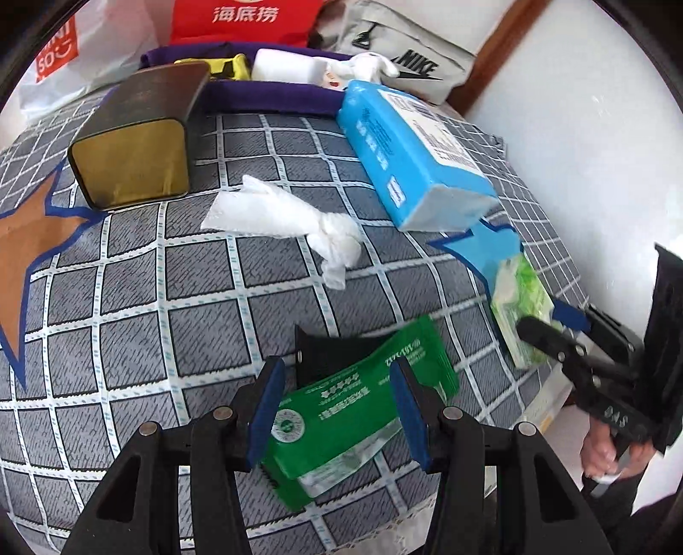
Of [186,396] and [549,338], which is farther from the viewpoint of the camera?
[549,338]

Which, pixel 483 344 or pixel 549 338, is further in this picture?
pixel 483 344

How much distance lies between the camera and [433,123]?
191 millimetres

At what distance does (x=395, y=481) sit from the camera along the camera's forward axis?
0.113 metres

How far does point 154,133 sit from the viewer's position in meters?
0.092

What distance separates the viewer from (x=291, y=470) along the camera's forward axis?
10.1cm

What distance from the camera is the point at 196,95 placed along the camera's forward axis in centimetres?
11.4

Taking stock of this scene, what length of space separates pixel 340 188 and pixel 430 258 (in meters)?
0.088

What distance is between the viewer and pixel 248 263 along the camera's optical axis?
13.9cm

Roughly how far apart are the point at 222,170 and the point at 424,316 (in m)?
0.171

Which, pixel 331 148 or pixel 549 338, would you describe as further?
pixel 331 148

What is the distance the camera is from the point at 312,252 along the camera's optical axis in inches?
6.19

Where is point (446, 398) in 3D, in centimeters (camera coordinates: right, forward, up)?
(6.7, 14.3, -6.3)

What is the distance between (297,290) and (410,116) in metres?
0.174

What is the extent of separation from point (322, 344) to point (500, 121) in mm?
751

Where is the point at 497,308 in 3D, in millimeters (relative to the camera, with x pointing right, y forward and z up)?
(106, 151, -7)

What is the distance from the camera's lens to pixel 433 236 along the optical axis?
202mm

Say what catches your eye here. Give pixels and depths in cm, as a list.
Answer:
- dark green packet (354, 410): 12.2 cm
